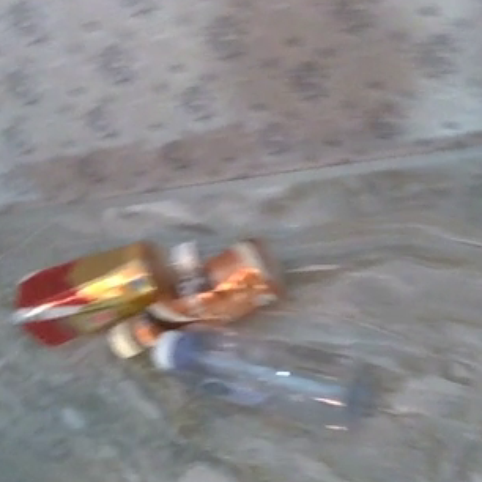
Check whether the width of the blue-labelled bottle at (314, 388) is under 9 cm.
Yes.
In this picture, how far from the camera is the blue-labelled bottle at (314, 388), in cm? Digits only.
49.5
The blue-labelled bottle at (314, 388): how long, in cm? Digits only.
18.6
